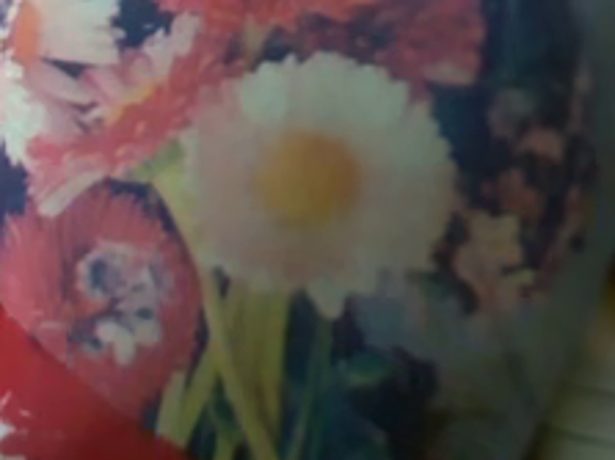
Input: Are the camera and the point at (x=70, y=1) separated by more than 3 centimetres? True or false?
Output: true
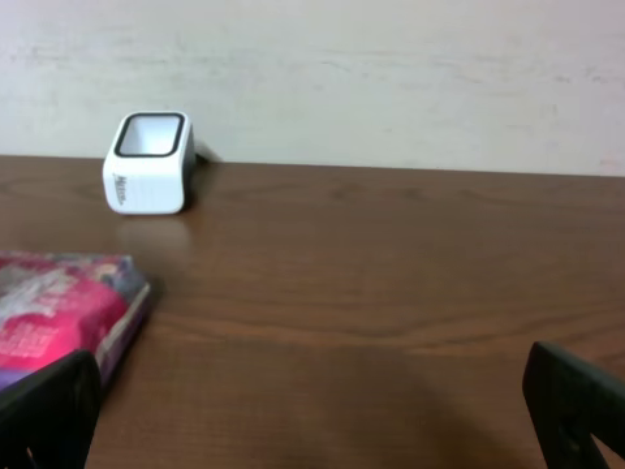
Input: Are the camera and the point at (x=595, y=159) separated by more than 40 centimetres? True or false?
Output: true
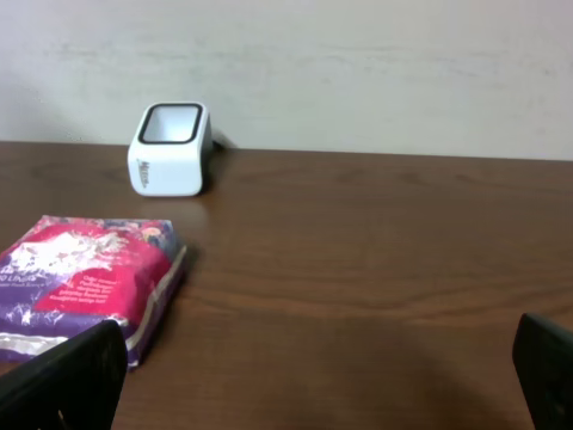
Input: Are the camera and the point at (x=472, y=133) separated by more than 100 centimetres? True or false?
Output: false
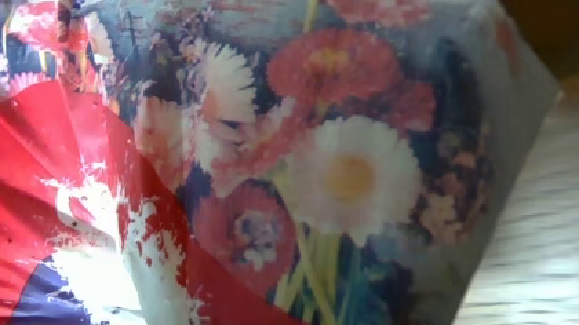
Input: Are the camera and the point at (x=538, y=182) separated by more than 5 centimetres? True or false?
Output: true
